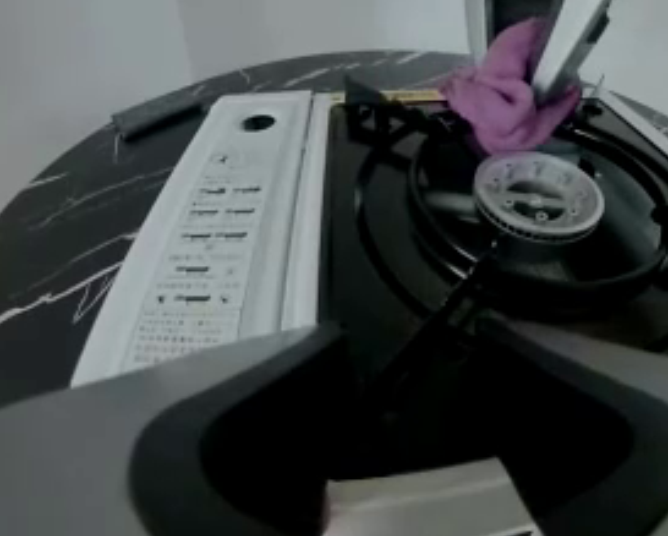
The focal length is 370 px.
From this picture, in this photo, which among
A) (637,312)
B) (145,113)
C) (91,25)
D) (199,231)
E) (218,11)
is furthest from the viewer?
(218,11)

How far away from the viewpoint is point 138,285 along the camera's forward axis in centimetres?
15.1

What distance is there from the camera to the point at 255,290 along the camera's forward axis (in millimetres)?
144

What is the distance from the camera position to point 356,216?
16.6 cm

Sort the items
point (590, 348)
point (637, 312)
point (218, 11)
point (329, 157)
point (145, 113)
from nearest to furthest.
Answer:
point (590, 348)
point (637, 312)
point (329, 157)
point (145, 113)
point (218, 11)

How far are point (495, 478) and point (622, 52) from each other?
2.982ft

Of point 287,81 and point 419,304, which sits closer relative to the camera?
point 419,304

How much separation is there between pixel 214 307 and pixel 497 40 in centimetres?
20.8

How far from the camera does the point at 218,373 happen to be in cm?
7.9

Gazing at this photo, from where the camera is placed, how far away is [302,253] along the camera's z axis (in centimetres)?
15.5

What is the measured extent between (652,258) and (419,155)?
0.399ft

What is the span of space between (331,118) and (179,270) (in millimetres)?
136

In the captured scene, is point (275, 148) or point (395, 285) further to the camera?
point (275, 148)

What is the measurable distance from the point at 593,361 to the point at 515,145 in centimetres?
15.9

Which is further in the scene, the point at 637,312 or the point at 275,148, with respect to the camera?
the point at 275,148

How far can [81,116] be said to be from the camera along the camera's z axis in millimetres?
641

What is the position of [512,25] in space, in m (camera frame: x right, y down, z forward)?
(0.113, -0.153, 0.183)

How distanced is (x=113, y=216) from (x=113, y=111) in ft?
1.86

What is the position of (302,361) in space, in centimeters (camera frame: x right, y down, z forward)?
(-0.7, 2.1, 8.9)

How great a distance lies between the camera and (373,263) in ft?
0.49

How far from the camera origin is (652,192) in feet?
0.49

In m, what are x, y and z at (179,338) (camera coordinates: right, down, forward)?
(-0.053, 0.026, 0.134)

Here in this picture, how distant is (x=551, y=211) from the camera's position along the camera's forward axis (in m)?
0.16
